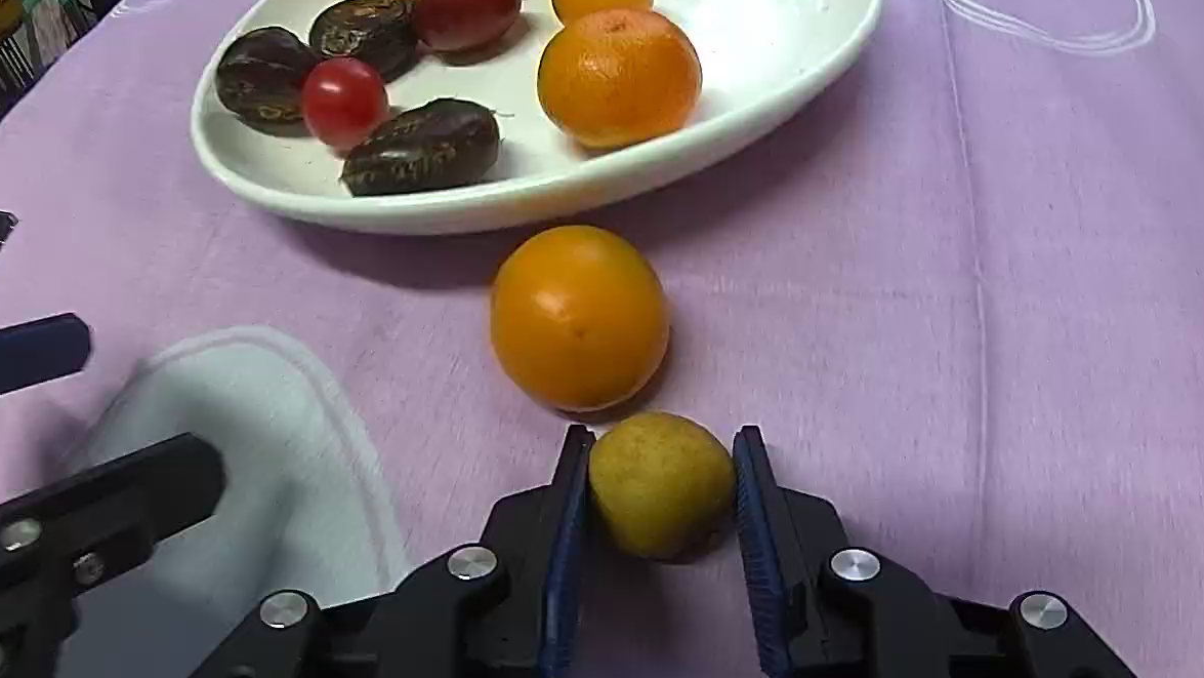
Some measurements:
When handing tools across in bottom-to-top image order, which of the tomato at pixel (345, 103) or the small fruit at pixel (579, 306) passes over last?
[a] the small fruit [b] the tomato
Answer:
[b] the tomato
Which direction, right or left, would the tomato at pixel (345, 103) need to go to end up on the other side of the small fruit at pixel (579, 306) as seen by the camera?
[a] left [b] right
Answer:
[b] right
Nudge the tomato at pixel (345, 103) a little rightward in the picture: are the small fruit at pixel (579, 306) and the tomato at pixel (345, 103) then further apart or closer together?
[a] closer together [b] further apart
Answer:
[a] closer together
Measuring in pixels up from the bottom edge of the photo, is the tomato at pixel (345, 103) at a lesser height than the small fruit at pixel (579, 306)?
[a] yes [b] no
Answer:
[b] no
